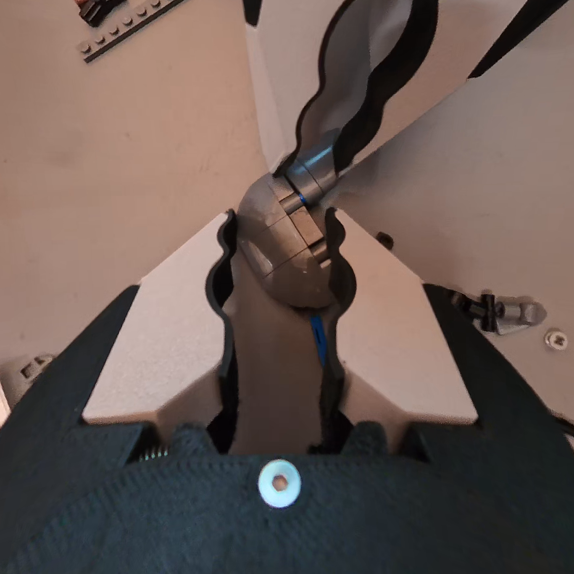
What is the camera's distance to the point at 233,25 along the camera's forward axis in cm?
15.2

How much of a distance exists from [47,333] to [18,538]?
127 millimetres

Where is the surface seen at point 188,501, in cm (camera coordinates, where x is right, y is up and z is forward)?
(-1.4, -2.9, 5.1)

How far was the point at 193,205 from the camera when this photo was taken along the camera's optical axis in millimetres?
154

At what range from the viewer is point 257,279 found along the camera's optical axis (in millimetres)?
155

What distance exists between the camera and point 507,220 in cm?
15.5

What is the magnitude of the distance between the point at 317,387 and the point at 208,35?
175 mm

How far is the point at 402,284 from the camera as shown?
9.4cm

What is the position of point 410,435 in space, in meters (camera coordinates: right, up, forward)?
(0.022, -0.026, 0.065)

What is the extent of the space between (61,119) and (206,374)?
15.8 cm

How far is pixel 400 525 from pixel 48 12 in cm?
23.8

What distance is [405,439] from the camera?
2.64 inches

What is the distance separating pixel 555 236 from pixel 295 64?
14.2cm

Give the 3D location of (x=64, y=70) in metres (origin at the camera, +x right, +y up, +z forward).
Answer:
(-0.109, 0.106, 0.152)

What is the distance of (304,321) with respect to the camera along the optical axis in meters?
0.15

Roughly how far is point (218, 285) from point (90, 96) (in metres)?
0.13

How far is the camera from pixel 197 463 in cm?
5.5

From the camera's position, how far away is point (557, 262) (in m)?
0.15
